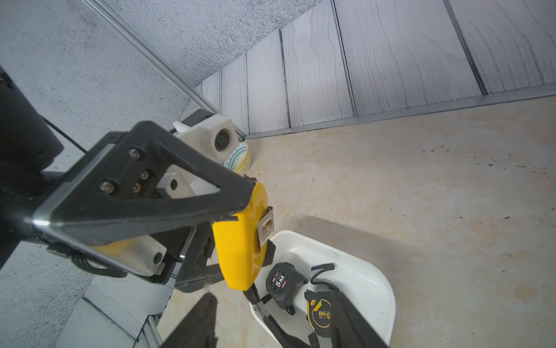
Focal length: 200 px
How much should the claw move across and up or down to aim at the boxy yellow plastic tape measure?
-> Left: 1.8 centimeters, up: 1.4 centimeters.
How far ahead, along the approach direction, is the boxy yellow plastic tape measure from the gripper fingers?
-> 1.4 centimeters.
